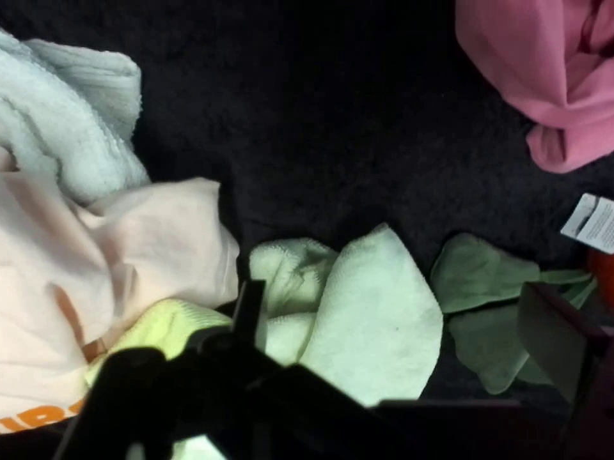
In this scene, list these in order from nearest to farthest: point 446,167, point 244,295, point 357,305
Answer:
point 244,295
point 357,305
point 446,167

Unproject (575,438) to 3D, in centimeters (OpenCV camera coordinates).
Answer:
(4.3, 3.4, 7.5)

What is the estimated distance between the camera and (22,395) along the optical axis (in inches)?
9.66

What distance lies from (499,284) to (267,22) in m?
0.247

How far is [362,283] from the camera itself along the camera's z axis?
0.968 ft

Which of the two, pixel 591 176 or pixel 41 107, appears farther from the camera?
pixel 591 176

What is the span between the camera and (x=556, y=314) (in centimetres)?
13.6

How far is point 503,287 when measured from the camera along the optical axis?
13.98 inches

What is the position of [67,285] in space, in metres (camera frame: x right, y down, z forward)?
(-0.103, 0.024, 0.201)

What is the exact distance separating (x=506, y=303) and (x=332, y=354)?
0.163 m

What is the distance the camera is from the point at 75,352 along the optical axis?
0.237 meters

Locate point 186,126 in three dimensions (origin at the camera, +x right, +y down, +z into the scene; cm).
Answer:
(-7.6, -6.5, 29.5)

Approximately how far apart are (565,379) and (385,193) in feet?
0.691

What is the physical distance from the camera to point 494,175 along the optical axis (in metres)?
0.331

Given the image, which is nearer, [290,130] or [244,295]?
[244,295]

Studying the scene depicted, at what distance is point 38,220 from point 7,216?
14 mm

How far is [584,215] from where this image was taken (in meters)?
0.337

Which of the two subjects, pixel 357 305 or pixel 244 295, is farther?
pixel 357 305

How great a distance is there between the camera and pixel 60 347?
0.226 meters

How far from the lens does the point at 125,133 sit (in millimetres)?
283

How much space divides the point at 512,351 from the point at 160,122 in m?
0.301

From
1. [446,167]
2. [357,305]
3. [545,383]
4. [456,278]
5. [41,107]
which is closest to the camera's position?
[41,107]

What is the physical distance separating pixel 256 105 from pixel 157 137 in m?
0.066
